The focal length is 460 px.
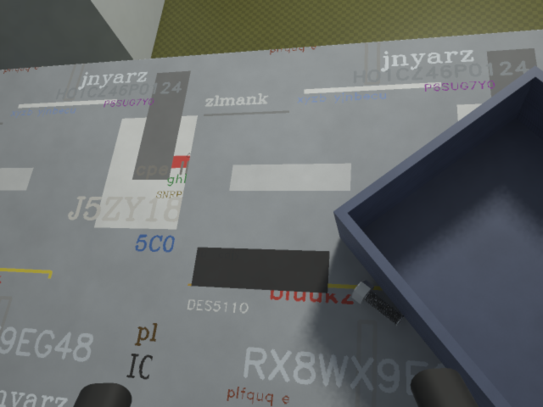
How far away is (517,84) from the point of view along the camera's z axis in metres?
0.34

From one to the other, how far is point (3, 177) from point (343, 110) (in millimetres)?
370

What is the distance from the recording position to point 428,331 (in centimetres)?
30.7

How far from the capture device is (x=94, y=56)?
1.61 meters

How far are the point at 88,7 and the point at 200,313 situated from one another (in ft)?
4.33

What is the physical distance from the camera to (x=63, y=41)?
5.097 feet

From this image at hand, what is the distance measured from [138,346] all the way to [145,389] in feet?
0.12

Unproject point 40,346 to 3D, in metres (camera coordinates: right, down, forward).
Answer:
(-0.207, 0.128, 0.411)

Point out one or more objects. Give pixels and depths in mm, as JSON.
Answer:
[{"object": "bolt", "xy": [375, 301], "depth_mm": 352}]

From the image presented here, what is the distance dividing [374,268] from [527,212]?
0.14 metres

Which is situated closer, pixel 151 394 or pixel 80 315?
pixel 151 394

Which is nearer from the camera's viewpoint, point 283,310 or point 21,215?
point 283,310

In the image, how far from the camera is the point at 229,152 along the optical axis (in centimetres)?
44.8

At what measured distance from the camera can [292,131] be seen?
441 millimetres

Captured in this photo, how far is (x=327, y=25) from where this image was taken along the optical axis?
1607 millimetres

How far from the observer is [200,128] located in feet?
1.53

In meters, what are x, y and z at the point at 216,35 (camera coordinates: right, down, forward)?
(-0.203, -0.626, 1.703)

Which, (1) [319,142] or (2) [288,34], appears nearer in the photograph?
(1) [319,142]
